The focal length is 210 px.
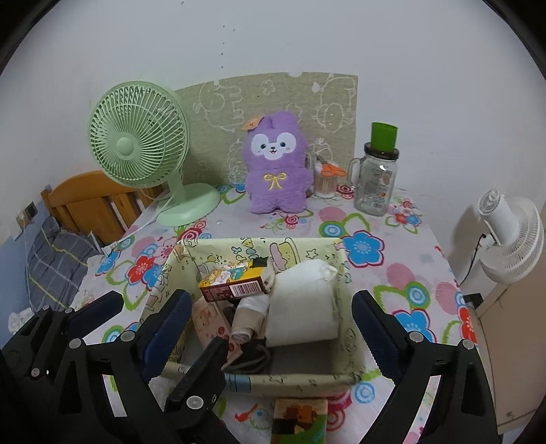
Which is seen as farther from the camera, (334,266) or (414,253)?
(414,253)

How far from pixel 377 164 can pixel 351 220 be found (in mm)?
124

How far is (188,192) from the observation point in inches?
19.62

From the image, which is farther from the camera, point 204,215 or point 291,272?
point 204,215

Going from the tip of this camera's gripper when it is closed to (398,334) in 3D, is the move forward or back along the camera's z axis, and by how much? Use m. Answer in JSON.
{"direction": "back", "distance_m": 0.060}

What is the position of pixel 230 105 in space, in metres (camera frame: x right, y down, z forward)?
(-0.098, -0.306, 0.426)

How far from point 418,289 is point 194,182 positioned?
1.985 feet

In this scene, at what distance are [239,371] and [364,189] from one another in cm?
37.9

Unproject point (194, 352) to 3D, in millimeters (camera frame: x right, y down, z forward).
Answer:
(-97, 149, 221)

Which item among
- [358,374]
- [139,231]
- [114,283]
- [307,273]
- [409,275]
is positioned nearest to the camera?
[358,374]

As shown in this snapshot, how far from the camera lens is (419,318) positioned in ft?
0.743

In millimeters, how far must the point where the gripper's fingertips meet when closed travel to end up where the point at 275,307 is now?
82

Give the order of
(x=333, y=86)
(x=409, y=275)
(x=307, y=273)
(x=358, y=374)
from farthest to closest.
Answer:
(x=333, y=86)
(x=409, y=275)
(x=307, y=273)
(x=358, y=374)

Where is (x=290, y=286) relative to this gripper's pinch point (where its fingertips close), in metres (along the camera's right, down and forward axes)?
(0.018, 0.017, 0.082)

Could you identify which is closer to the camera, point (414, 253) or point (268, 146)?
point (414, 253)

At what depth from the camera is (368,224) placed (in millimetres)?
390

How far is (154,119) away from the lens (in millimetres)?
261

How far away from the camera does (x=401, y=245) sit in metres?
0.338

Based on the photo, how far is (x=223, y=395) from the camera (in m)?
0.184

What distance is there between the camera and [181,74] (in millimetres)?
370

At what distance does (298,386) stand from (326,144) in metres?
0.486

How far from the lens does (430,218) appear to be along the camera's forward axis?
537 millimetres

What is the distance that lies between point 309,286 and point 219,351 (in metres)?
0.121

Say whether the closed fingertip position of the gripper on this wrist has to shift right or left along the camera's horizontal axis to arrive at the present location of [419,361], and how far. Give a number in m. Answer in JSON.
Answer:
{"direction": "right", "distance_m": 0.052}

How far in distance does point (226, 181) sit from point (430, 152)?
0.578 m

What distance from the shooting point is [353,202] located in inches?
17.79

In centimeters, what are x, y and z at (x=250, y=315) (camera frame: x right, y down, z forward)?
(-2.1, 7.9, 19.3)
